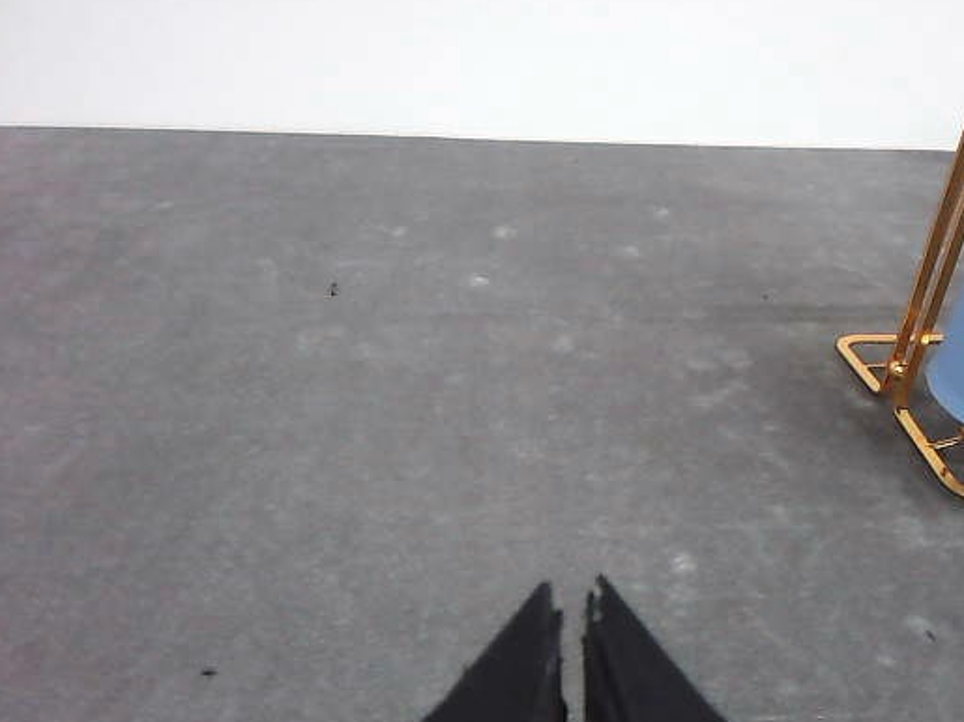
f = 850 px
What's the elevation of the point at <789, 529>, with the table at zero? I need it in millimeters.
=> 0 millimeters.
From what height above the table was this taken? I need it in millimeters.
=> 205 millimeters.
